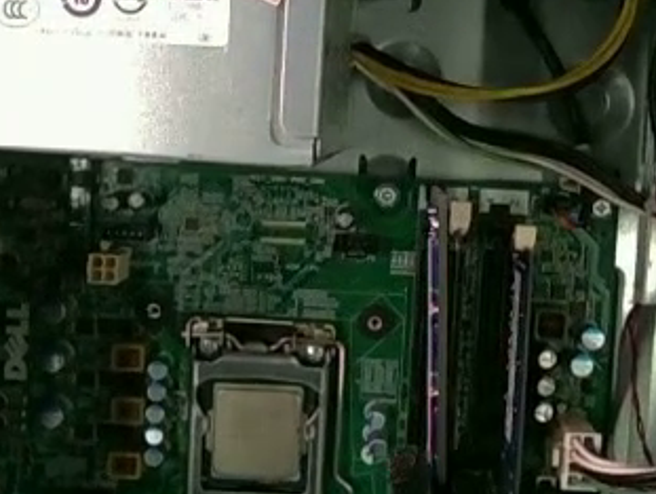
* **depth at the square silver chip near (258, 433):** 289 millimeters.
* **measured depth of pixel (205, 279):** 289 millimeters.
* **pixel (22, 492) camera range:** 303 millimeters.
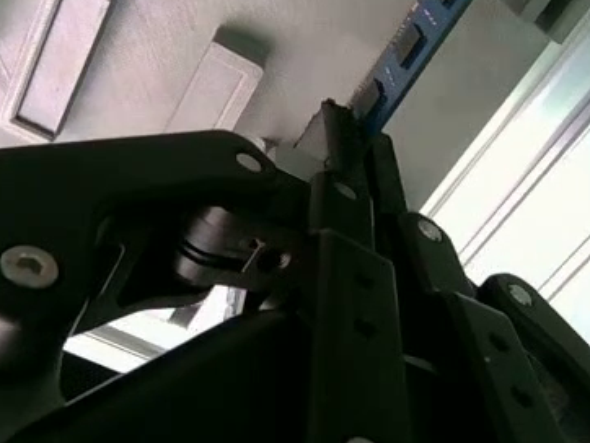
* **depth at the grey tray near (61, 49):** 187 millimeters.
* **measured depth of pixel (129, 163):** 98 millimeters.
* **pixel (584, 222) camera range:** 235 millimeters.
